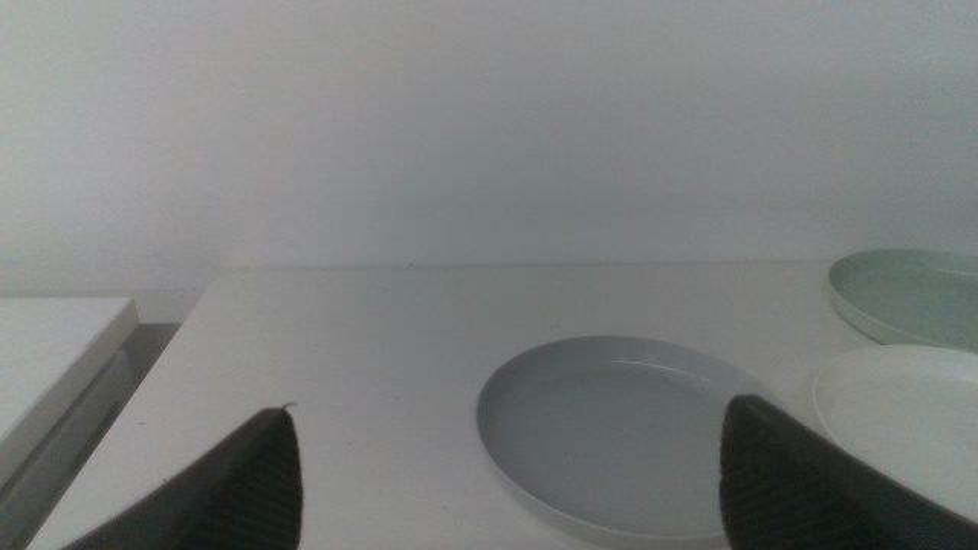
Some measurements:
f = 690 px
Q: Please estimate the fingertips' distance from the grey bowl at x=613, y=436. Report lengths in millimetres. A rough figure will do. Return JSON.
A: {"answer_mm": 301}
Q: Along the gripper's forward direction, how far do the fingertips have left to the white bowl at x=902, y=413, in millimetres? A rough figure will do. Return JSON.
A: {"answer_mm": 264}
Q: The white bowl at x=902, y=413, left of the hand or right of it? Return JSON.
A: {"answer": "right"}
